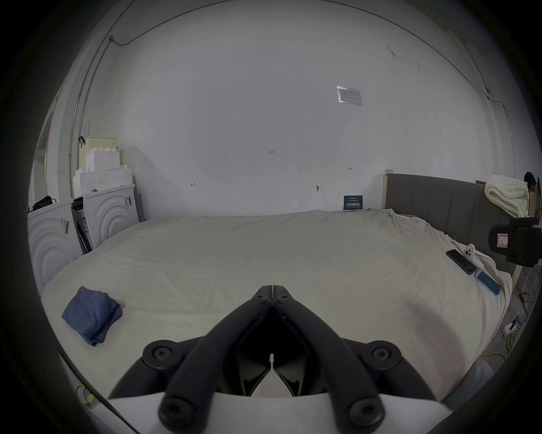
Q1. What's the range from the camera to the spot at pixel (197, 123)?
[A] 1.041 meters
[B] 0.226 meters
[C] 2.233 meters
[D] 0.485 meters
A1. A

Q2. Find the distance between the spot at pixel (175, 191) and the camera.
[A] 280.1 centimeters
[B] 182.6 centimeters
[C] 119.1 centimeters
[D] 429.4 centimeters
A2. C

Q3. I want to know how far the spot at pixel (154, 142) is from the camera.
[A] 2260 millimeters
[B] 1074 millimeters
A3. B

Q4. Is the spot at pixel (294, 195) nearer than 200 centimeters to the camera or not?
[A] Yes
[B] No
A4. A

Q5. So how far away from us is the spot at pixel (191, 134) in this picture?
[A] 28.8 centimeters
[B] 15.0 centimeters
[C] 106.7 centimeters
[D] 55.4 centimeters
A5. C

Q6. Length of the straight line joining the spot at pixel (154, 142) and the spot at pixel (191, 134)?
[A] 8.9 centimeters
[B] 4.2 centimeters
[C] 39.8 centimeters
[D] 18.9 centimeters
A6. C

